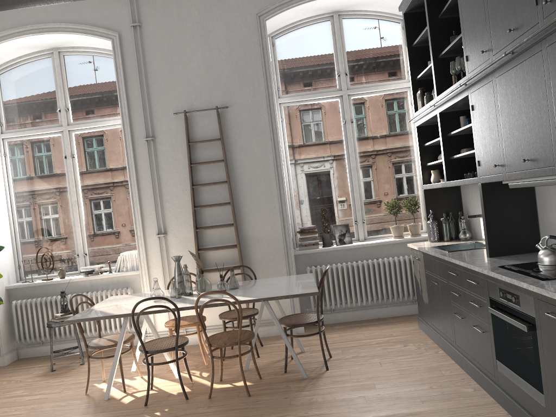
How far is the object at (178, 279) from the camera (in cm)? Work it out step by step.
Opposite edges: (176, 255), (179, 297)
Physical size: about 42.0 cm
Apparent size = sqrt((179 - 176)^2 + (297 - 255)^2) = 42 px
Focal length: about 480 px
Distance = focal length * physical size / apparent size = 480 * 42.0 / 42 = 480.0 cm
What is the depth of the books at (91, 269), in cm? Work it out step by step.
Opposite edges: (80, 269), (100, 267)
Physical size: about 26.0 cm
Apparent size = sqrt((100 - 80)^2 + (269 - 267)^2) = 20 px
Distance = focal length * physical size / apparent size = 480 * 26.0 / 20 = 624.0 cm
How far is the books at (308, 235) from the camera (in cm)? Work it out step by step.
Opposite edges: (298, 235), (318, 234)
Physical size: about 25.0 cm
Apparent size = sqrt((318 - 298)^2 + (235 - 234)^2) = 20 px
Distance = focal length * physical size / apparent size = 480 * 25.0 / 20 = 600.0 cm
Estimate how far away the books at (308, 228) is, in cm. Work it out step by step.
Opposite edges: (298, 230), (316, 227)
Physical size: about 23.6 cm
Apparent size = sqrt((316 - 298)^2 + (230 - 227)^2) = 18 px
Distance = focal length * physical size / apparent size = 480 * 23.6 / 18 = 629.3 cm
